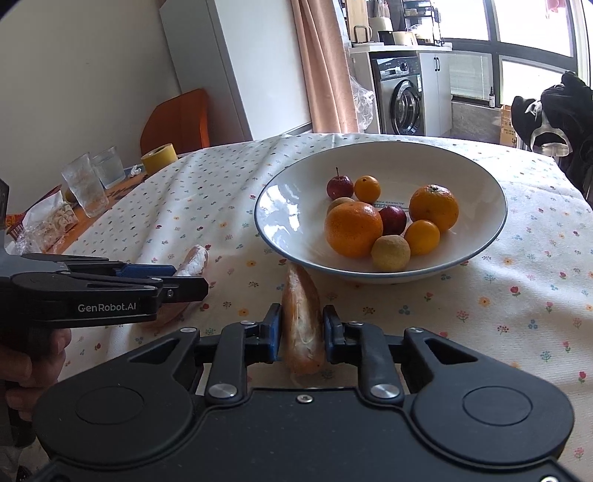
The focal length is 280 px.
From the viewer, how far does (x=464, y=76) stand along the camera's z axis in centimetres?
195.4

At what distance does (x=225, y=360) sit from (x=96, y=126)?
144.9cm

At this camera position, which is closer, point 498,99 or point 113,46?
point 113,46

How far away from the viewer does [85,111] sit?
882mm

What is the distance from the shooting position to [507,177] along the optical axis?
257 mm

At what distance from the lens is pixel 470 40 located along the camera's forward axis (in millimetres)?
1647

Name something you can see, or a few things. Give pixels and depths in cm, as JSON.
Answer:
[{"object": "white bowl", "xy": [271, 208], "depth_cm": 23.3}]

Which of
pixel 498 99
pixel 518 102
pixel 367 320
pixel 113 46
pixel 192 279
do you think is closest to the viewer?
pixel 367 320

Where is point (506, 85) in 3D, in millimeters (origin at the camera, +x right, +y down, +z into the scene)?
(1847, -1451, 1692)

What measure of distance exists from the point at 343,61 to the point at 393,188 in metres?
1.12

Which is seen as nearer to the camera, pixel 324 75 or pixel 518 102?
pixel 518 102

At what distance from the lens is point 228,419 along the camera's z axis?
0.154 feet

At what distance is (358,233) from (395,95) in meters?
1.71

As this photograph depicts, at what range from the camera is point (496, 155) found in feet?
1.02

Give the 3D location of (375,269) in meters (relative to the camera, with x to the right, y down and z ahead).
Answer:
(0.048, 0.016, 0.182)

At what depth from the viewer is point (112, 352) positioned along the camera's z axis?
0.567 ft

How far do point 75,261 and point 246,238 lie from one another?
16.3 centimetres

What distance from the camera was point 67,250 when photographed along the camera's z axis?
341 millimetres
